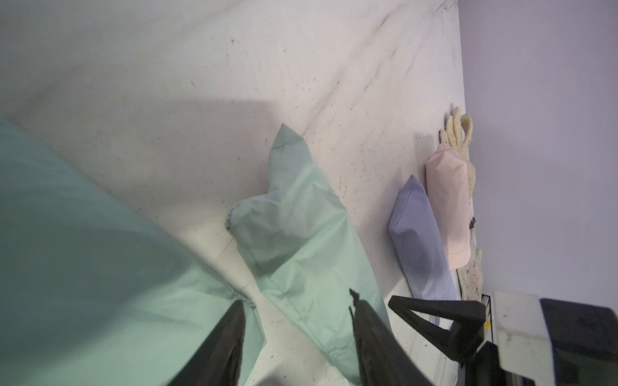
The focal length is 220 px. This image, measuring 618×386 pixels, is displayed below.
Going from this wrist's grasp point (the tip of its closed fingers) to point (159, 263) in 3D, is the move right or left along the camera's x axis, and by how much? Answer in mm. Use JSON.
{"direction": "left", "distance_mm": 70}

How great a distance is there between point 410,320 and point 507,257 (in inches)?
19.42

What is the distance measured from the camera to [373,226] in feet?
0.80

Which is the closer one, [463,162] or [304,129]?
[304,129]

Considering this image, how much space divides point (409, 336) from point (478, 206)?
41.6 centimetres

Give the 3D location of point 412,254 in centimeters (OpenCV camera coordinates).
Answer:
(12.3, 6.9, 24.7)

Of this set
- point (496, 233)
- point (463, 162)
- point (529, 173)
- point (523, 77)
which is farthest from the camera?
point (496, 233)

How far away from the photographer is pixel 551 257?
0.48 metres

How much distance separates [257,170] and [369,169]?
13.6cm

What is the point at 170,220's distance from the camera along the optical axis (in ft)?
0.39

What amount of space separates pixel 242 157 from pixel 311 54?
10.6cm

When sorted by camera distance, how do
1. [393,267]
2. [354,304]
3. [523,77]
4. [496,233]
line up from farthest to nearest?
1. [496,233]
2. [523,77]
3. [393,267]
4. [354,304]

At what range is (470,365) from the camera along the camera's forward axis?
206 mm

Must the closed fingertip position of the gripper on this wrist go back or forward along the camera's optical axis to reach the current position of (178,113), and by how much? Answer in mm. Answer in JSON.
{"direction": "forward", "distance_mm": 26}

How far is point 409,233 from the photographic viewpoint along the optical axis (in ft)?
0.77

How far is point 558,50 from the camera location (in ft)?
1.31

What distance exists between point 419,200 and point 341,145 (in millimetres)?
122

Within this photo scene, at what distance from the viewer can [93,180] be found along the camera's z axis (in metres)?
0.10

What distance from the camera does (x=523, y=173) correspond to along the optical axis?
0.47 m

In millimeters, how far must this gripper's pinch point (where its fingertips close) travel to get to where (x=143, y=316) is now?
78

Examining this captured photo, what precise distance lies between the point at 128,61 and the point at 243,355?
0.17m

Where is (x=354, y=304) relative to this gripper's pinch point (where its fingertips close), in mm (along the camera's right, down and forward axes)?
(34, 22, 51)

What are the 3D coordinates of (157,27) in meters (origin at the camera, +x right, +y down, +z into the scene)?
(-0.078, -0.081, 0.115)

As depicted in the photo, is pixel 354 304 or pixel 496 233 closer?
pixel 354 304

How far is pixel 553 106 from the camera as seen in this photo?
1.380 feet

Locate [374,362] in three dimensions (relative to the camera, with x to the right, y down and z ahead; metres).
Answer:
(0.024, 0.055, 0.075)

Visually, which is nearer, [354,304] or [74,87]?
[74,87]
